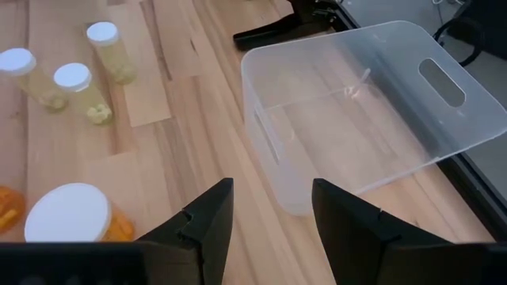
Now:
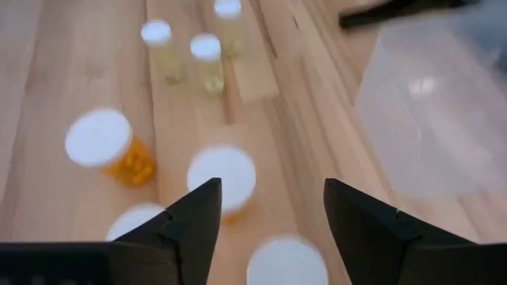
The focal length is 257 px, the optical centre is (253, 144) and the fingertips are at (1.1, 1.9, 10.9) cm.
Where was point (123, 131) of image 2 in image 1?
out of view
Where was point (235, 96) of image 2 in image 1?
[124, 123]
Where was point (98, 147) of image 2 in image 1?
out of view
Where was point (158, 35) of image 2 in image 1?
[17, 64]
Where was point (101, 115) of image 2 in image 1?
out of view
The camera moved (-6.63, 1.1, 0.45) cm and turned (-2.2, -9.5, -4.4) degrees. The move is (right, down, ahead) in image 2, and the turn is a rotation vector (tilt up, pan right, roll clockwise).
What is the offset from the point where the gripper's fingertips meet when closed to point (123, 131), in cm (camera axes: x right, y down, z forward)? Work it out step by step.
Same point in image 1: out of view, so can't triangulate
Estimated depth ≈ 18.6 cm
Right of the camera = (x - centre x) * depth / focal length = (123 - 253) * 18.6 / 257 = -9.4 cm
Down from the camera = (y - centre y) * depth / focal length = (131 - 144) * 18.6 / 257 = -0.9 cm
Offset = (right, down, depth) - fingertips = (-9.4, -0.9, 18.6) - (1.1, 1.9, 10.9) = (-10.5, -2.8, 7.7) cm
Between the fingers? no
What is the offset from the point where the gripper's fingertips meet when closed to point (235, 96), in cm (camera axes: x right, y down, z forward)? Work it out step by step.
Same point in image 1: (124, 123)
Lens distortion: small
Corrected for the turn = (124, 123) rotated by (2.2, 9.5, 4.4) degrees = (175, 107)
Shift in x = 175 - 235 = -60 px
Pixels from centre = 175 - 253 = -78 px
Depth = (focal length * move right - pixels from centre * move ahead) / shift = (257 * (-6.63) - (-78) * 0.45) / (-60) = (-1703.91 - (-35.1)) / (-60) = -1668.81 / (-60) = 27.8 cm
Right of the camera = (x - centre x) * depth / focal length = (235 - 253) * 27.8 / 257 = -1.9 cm
Down from the camera = (y - centre y) * depth / focal length = (96 - 144) * 27.8 / 257 = -5.2 cm
Offset = (right, down, depth) - fingertips = (-1.9, -5.2, 27.8) - (1.1, 1.9, 10.9) = (-3.0, -7.1, 16.9) cm
Between the fingers? no
